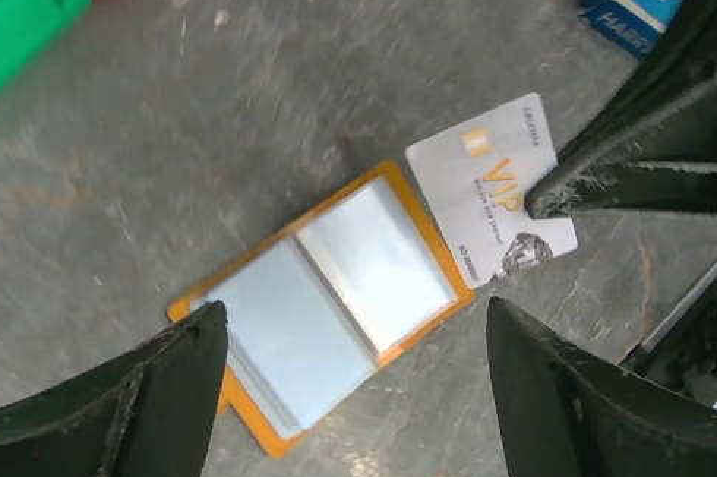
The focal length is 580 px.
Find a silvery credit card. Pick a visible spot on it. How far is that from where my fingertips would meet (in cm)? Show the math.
Where the fingertips would meet: pixel (355, 316), depth ≈ 14.9 cm
Silvery credit card: pixel (476, 168), depth ≈ 23.2 cm
Forward = object depth - fingertip depth = 23.2 - 14.9 = 8.3 cm
Right of the fingertips ≈ 4.8 cm
Down from the fingertips ≈ -4.8 cm
Total distance = √(forward² + right² + down²) = √(8.3² + 4.8² + (-4.8)²) = 10.7 cm
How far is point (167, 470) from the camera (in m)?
0.103
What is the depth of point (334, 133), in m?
0.362
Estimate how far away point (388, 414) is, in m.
0.354
